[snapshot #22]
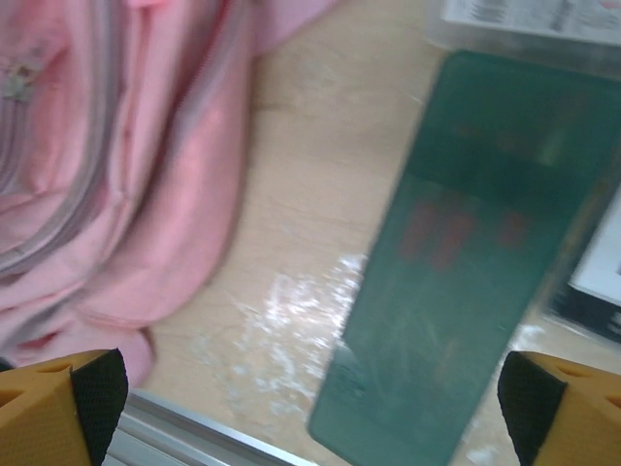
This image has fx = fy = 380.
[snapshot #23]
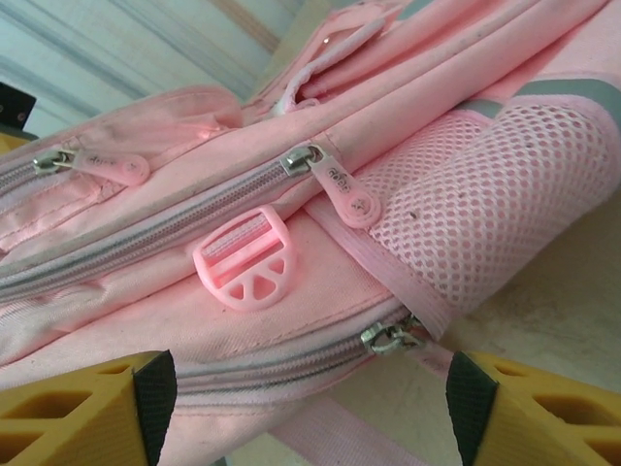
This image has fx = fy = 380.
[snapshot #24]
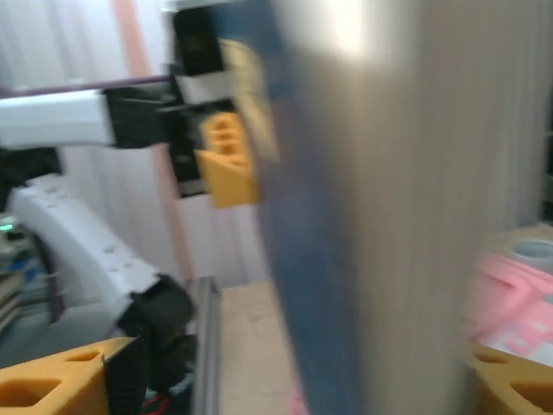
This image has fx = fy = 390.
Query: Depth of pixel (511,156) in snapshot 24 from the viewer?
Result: 0.828 metres
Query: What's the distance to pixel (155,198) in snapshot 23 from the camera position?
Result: 0.151 metres
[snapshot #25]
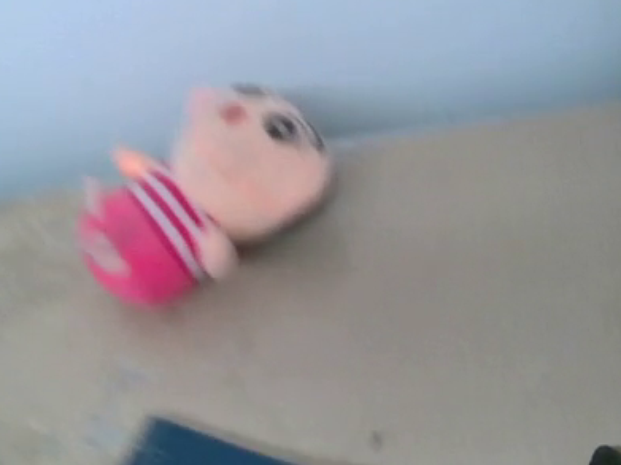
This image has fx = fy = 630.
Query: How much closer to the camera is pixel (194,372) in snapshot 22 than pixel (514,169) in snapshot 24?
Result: 0.568 metres
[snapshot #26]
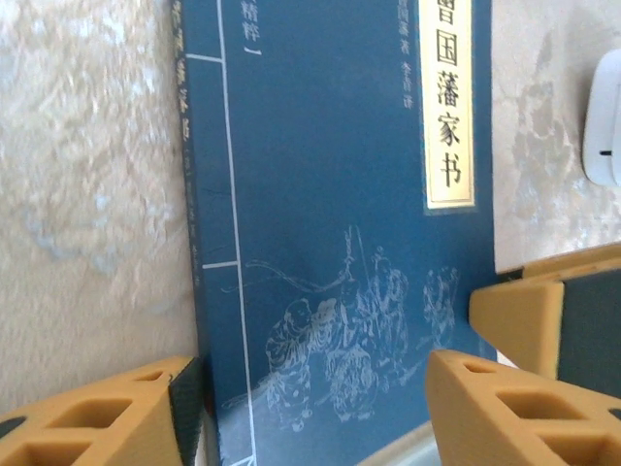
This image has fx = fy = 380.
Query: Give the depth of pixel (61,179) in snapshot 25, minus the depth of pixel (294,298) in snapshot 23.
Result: 0.469 metres
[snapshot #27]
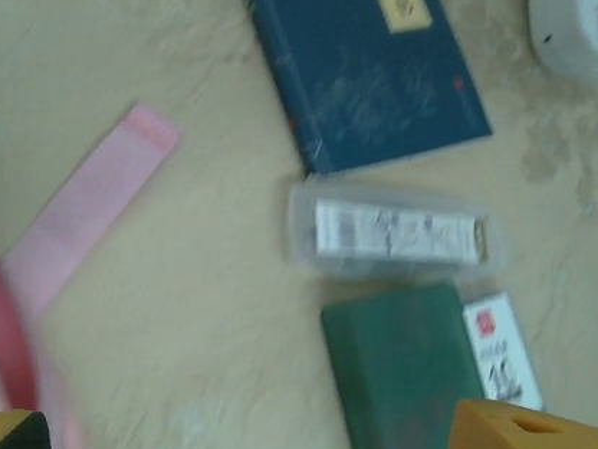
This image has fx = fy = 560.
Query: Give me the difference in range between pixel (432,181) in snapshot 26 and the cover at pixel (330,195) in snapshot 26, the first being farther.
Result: 0.026 metres
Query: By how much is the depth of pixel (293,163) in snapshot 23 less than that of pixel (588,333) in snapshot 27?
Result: 0.238 metres
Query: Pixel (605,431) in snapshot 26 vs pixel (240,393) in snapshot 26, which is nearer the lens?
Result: pixel (605,431) in snapshot 26
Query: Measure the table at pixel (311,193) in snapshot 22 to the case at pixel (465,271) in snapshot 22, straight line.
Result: 0.090 metres
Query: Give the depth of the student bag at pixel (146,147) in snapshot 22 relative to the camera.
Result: 0.190 metres
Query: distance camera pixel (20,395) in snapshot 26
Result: 0.076 metres
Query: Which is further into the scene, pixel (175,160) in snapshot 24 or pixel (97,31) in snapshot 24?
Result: pixel (97,31) in snapshot 24
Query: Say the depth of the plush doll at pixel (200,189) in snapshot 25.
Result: 0.393 metres
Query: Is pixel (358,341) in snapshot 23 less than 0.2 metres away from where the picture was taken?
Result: yes
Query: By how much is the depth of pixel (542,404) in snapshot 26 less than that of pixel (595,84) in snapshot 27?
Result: 0.385 metres
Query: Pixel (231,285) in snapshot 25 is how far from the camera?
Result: 0.426 metres
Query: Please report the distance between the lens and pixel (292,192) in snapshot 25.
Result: 0.394 metres
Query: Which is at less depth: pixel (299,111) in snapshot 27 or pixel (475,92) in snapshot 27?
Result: pixel (299,111) in snapshot 27
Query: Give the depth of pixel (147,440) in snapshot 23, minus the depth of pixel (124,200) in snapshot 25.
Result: -0.308 metres
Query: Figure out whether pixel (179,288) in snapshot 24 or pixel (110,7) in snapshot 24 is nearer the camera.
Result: pixel (179,288) in snapshot 24
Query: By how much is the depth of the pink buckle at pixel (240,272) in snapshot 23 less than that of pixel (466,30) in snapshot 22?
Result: 0.026 metres
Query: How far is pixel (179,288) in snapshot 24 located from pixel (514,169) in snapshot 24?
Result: 0.744 metres
